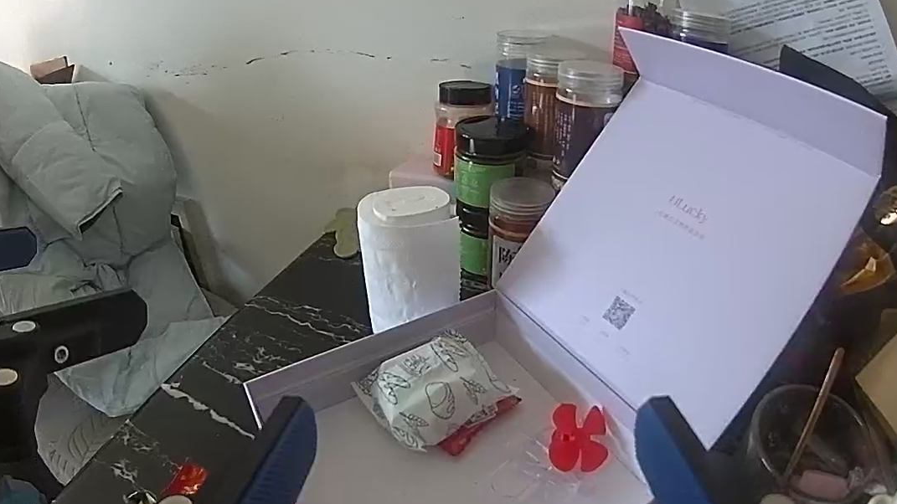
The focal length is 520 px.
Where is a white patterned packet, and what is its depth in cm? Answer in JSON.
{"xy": [425, 393], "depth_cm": 35.0}
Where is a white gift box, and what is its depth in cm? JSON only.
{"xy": [704, 219], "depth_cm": 33.4}
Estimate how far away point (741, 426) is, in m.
0.288
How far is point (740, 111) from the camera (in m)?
0.335
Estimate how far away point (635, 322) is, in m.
0.345
